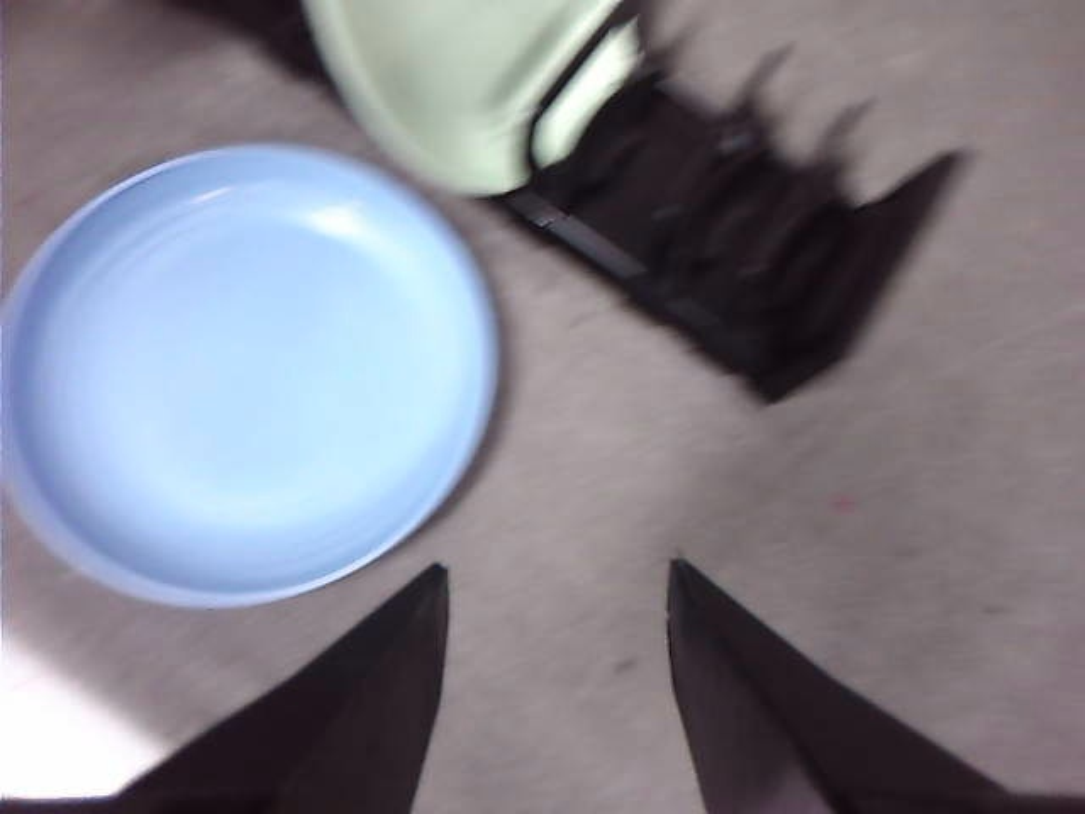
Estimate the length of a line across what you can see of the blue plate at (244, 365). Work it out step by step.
Real size: about 20.2 cm
Opposite edges: (250, 146), (250, 604)
Apparent size = 604 - 146 = 458 px
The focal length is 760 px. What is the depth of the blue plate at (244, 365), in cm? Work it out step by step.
Distance = focal length * real size / apparent size = 760 * 20.2 / 458 = 33.5 cm
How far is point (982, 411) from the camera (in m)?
0.400
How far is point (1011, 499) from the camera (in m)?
0.390
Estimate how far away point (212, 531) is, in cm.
32.4
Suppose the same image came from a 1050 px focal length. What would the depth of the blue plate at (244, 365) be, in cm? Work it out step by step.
Distance = focal length * real size / apparent size = 1050 * 20.2 / 458 = 46.3 cm
